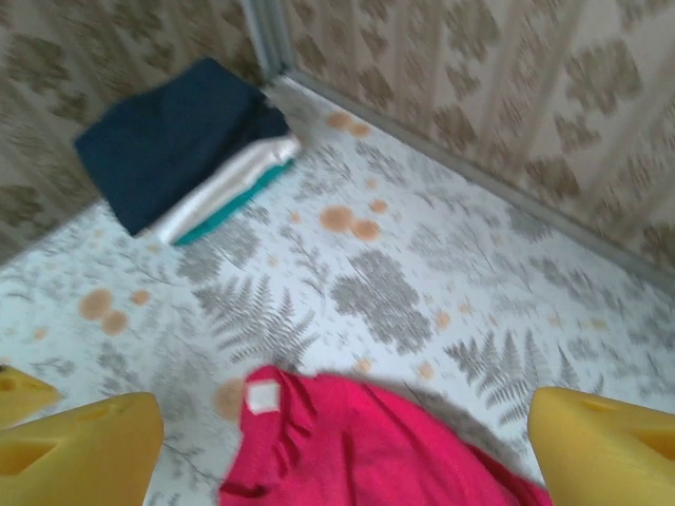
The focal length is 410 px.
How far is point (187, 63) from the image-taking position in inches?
24.68

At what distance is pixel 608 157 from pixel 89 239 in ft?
2.039

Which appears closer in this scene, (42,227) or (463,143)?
(463,143)

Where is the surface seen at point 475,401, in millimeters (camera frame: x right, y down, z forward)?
(126, 139, 385)

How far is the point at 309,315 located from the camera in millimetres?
449

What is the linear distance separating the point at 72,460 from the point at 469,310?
1.343ft

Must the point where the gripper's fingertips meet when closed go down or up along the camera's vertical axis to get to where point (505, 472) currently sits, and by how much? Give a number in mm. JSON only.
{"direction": "down", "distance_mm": 149}

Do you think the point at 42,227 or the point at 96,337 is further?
the point at 42,227

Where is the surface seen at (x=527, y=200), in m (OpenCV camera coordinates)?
(0.233, -0.064, 0.509)

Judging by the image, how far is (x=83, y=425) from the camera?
0.243 ft

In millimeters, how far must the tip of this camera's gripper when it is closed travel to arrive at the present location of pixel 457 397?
330

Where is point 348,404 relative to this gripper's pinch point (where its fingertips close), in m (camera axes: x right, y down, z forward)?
(0.006, 0.106, 0.292)

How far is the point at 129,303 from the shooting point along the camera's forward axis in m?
0.481

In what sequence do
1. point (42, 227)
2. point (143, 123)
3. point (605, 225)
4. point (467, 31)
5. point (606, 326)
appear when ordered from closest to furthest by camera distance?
point (606, 326), point (467, 31), point (605, 225), point (143, 123), point (42, 227)

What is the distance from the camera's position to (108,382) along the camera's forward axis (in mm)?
432

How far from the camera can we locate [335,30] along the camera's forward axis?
0.587m

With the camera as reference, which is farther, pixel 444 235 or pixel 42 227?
pixel 42 227

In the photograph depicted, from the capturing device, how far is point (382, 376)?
0.406 meters

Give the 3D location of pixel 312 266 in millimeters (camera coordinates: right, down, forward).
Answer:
(-33, 16, 482)

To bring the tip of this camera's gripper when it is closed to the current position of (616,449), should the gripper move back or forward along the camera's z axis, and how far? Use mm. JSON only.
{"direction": "back", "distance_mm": 27}

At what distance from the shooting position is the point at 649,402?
1.207 ft

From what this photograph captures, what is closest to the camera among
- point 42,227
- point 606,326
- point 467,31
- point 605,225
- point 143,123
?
point 606,326

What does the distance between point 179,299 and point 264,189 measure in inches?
7.09

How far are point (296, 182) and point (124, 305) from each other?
259 millimetres

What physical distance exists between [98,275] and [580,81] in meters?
0.574

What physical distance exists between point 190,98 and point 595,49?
0.445 meters

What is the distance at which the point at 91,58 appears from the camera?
1.737 ft
